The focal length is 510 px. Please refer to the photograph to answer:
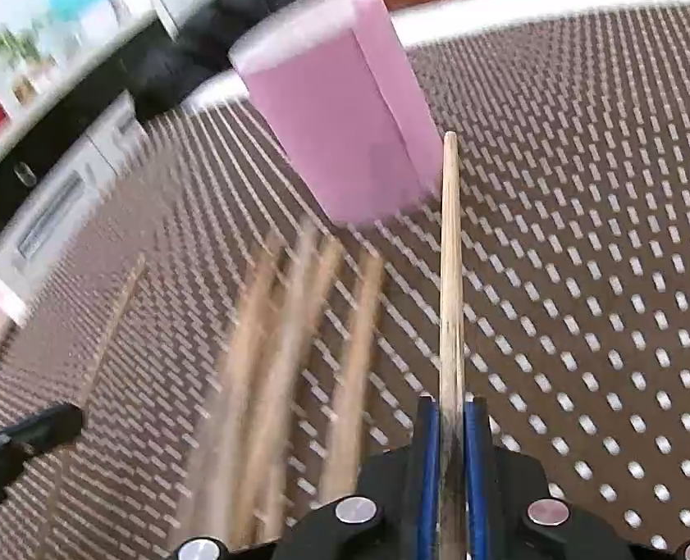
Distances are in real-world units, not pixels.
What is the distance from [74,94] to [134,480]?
49.35 inches

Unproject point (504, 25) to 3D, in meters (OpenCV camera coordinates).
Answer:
(0.127, -0.219, 0.379)

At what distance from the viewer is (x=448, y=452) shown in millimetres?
110

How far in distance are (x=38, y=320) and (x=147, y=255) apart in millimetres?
163

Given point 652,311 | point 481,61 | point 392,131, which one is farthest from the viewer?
point 481,61

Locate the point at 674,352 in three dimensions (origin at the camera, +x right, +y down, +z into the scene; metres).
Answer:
(0.112, 0.026, 0.147)

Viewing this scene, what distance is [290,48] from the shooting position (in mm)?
213

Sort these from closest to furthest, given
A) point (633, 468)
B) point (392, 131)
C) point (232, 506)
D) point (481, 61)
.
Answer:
point (633, 468)
point (232, 506)
point (392, 131)
point (481, 61)

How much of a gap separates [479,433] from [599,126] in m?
0.215

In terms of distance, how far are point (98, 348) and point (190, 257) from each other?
9.7 centimetres

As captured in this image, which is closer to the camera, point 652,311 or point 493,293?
point 652,311

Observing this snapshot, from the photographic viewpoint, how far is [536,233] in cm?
21.4

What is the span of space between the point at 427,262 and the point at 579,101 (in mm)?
142

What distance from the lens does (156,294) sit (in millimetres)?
341

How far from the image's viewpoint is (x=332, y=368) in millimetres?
221

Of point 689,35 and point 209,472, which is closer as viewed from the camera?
point 209,472

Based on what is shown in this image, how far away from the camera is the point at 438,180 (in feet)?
0.865

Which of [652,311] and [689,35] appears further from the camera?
[689,35]

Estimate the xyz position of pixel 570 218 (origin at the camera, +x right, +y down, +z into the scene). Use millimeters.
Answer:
(100, -28, 210)

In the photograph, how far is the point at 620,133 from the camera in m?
0.231

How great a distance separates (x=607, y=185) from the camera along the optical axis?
0.212 metres

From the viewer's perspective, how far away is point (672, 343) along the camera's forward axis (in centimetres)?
15.0

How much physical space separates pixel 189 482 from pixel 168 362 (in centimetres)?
8.5
